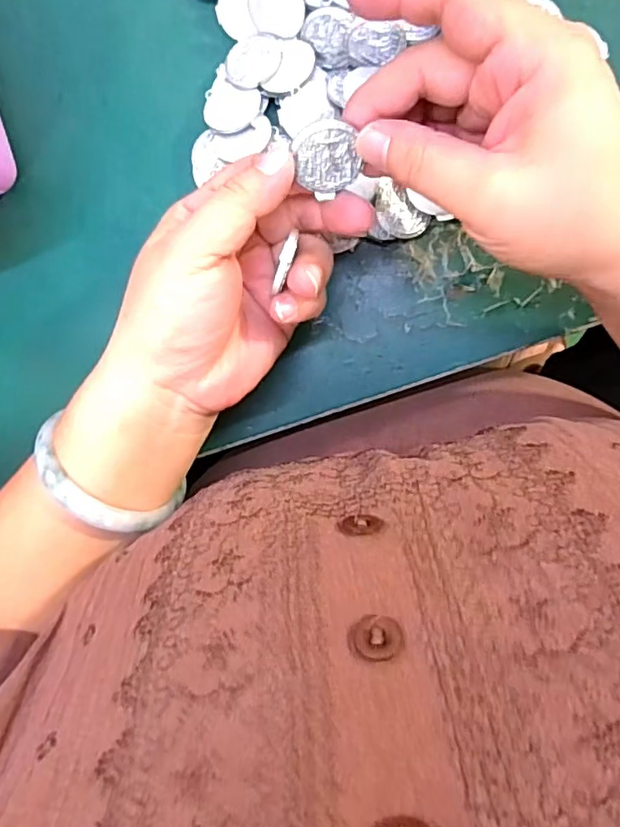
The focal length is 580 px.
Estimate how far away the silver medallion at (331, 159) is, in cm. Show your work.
Endpoints: (325, 118), (325, 200)
Real size ≈ 3.1 cm
Size in pixels = 200 - 118 = 82 px
Distance = focal length · real size / size in pixels = 580 · 3.1 / 82 = 21.9 cm
